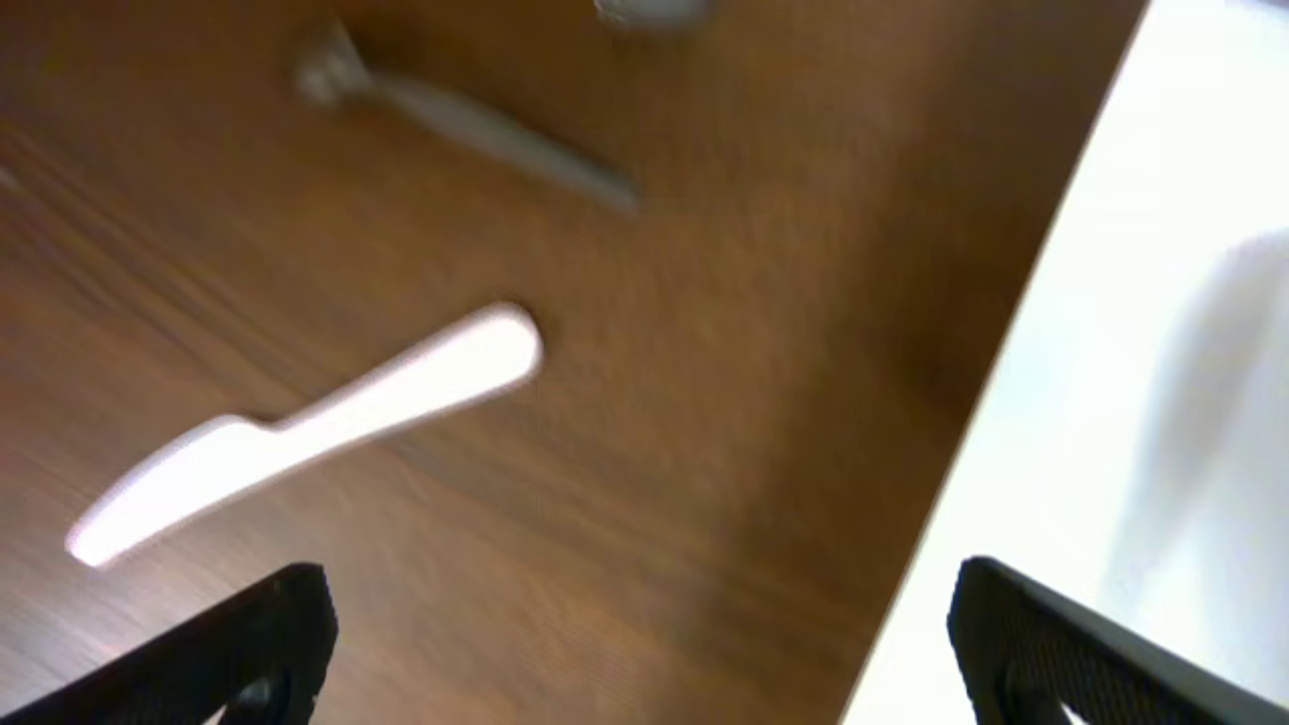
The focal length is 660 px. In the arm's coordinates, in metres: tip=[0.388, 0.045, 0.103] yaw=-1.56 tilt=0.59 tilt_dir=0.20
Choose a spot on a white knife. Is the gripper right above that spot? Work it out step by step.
White knife: at (476, 361)
Spot straight below the gripper: (687, 515)
Offset right in the image: about -0.068 m
Offset up in the image: about 0.048 m
Image right, in the arm's axes = (cos(yaw), sin(yaw)) = (cos(-1.56), sin(-1.56)) = (0.011, -1.000)
Image up, in the arm's axes = (-sin(yaw), cos(yaw)) = (1.000, 0.011)
Move = offset right * image right + offset up * image up = -0.068 * (0.011, -1.000) + 0.048 * (1.000, 0.011) = (0.047, 0.069) m
New position = tip + move = (0.388, 0.045) + (0.047, 0.069) = (0.435, 0.114) m
Distance to move = sqrt(0.047^2 + 0.069^2) = 0.083 m
Lined up (within 0.02 m)? 0.083 >= 0.02, so no
